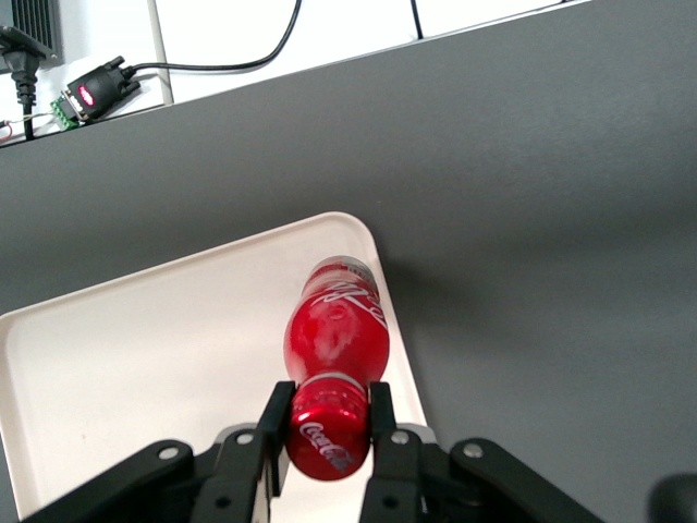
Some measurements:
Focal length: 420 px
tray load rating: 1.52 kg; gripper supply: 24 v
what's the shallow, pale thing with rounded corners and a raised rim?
it's a tray.
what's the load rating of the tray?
1.52 kg
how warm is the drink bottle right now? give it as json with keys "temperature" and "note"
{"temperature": null, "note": "can't tell the temperature from a photo"}
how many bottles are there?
just one
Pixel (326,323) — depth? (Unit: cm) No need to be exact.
17 cm
